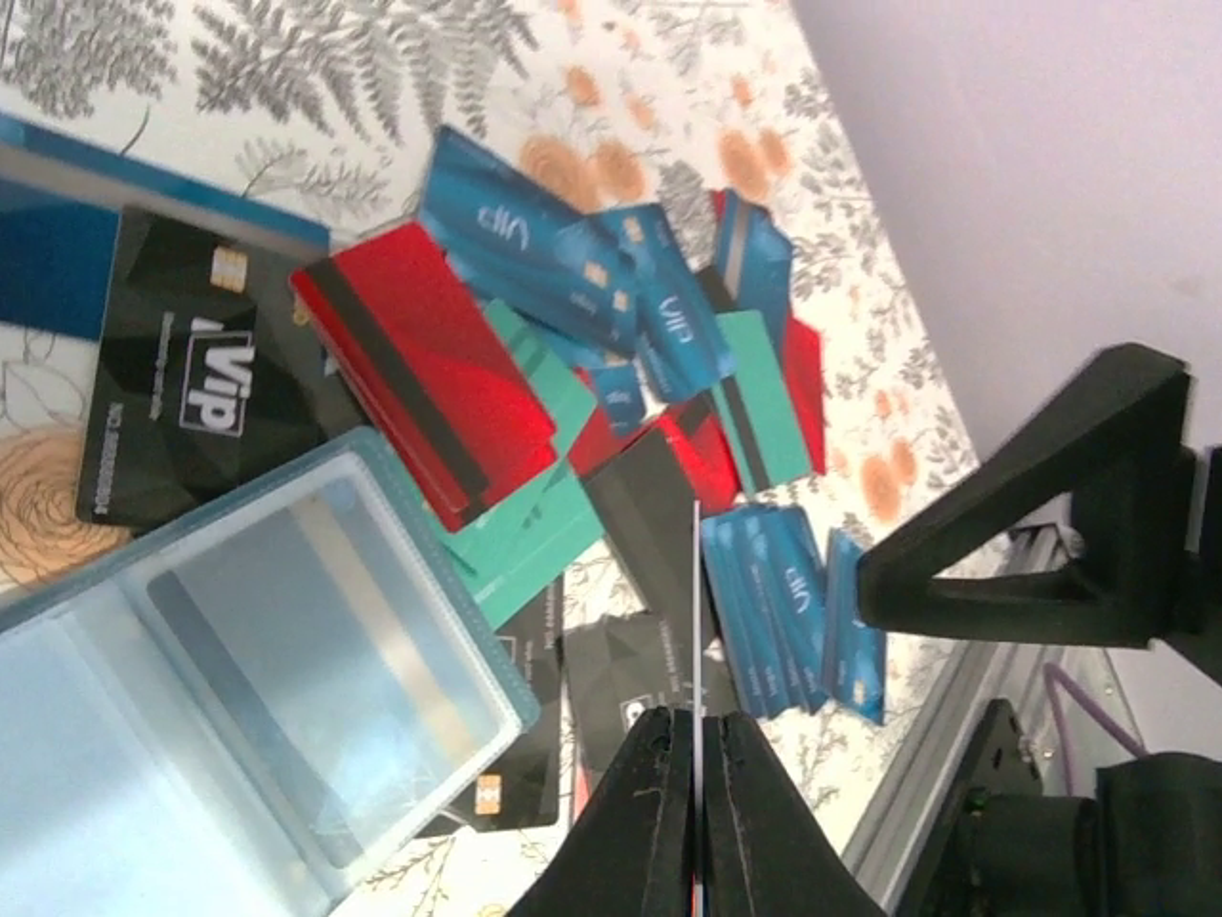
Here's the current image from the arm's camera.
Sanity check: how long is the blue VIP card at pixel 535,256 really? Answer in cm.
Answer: 9.8 centimetres
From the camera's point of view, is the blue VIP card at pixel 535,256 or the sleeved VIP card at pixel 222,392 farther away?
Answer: The blue VIP card
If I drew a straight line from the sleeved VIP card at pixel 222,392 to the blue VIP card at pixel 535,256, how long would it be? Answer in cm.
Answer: 12.9 centimetres
